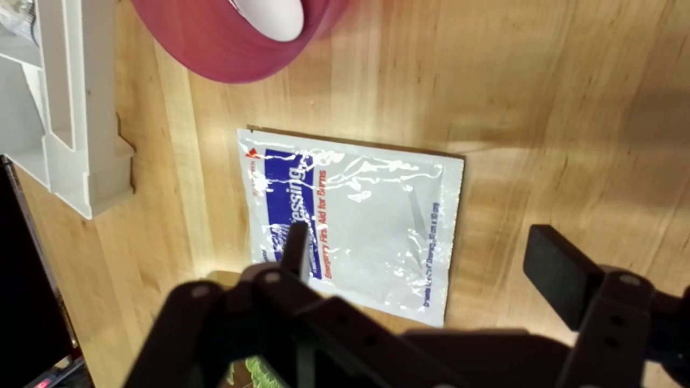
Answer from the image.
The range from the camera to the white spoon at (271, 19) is 0.198 metres.
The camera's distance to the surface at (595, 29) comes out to 0.149 metres.
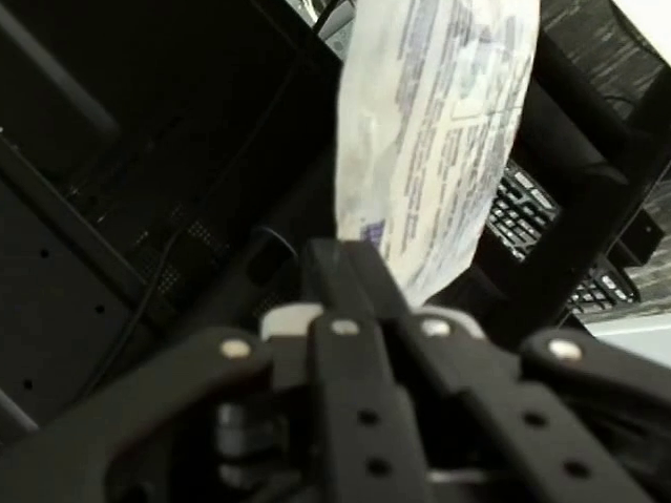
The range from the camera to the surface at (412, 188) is 0.182 metres.
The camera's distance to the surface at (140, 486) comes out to 0.096 metres.
